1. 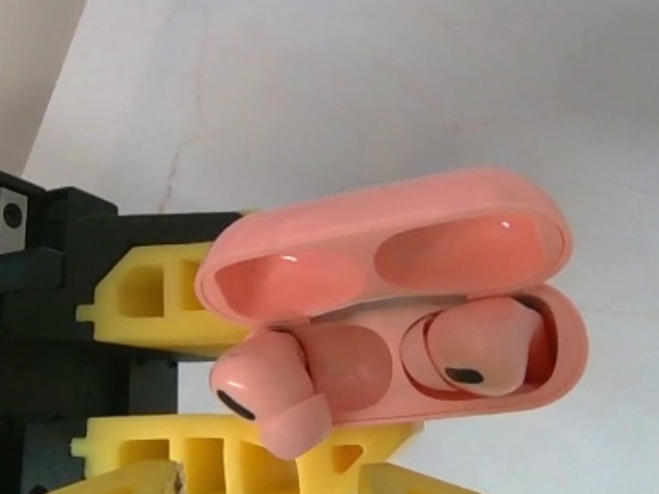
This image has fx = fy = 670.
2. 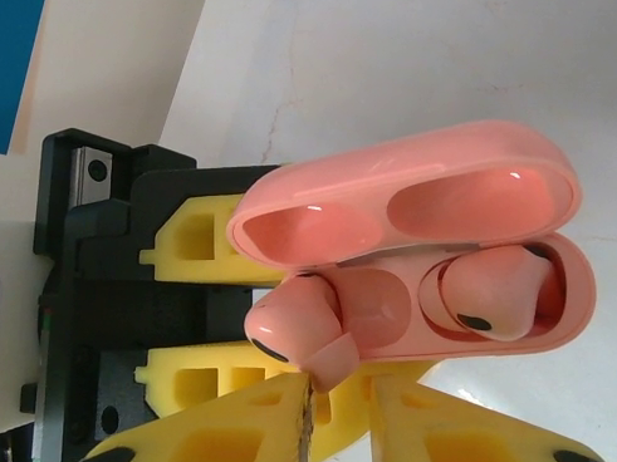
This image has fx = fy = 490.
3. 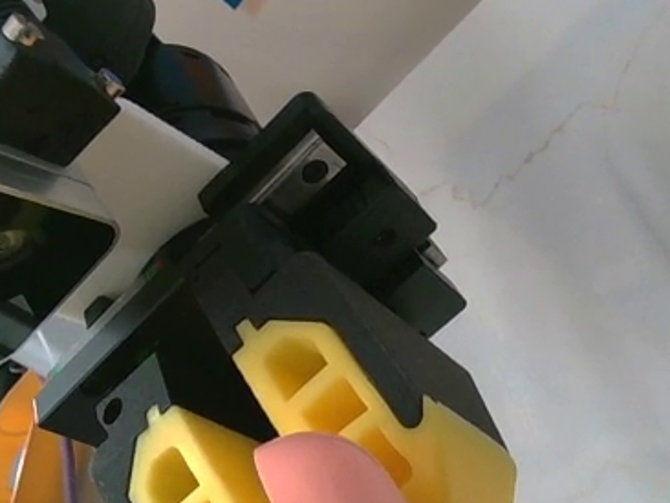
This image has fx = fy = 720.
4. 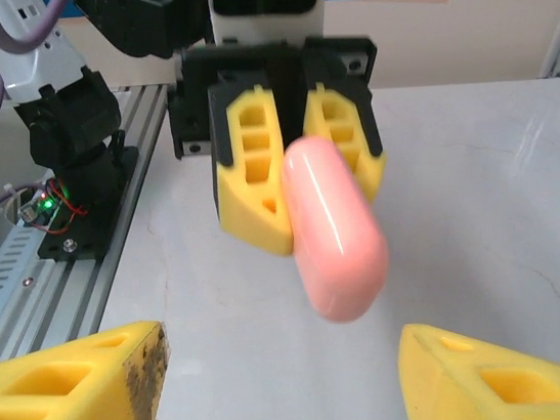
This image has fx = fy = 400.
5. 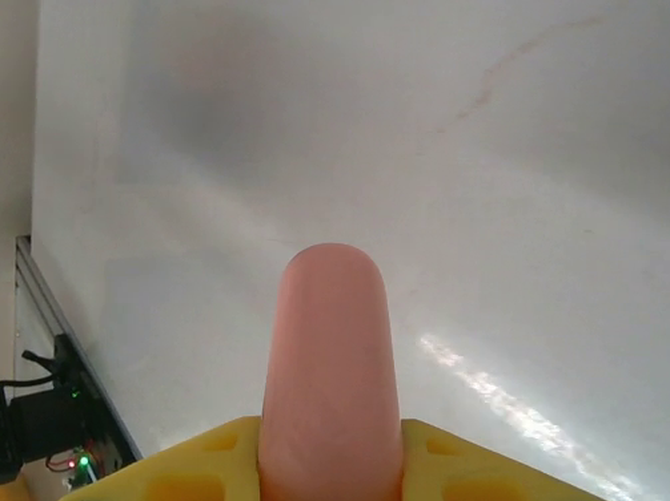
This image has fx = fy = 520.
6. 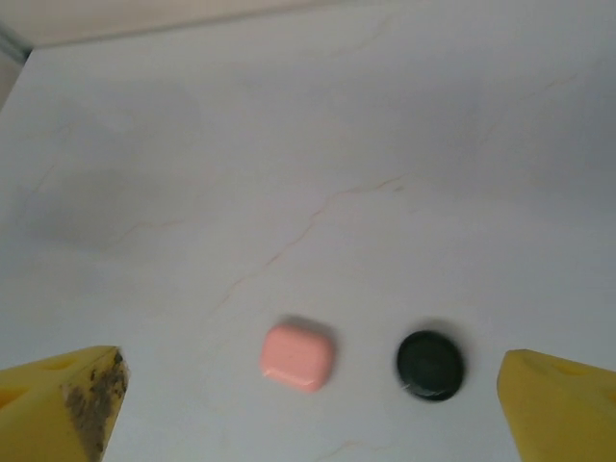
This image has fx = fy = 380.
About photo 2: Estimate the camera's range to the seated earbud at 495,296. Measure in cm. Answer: around 8.1 cm
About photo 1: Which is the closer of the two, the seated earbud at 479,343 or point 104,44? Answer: the seated earbud at 479,343
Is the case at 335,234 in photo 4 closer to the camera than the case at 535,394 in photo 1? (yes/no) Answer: no
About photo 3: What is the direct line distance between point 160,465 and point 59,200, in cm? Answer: around 5.6 cm
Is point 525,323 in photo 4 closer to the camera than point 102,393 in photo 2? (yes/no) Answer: no
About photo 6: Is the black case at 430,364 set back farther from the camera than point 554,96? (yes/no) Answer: no
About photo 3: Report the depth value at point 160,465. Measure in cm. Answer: around 13.9 cm
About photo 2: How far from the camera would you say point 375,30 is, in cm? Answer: around 33.3 cm
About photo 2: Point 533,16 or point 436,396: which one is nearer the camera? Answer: point 436,396
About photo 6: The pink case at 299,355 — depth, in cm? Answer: around 30.2 cm
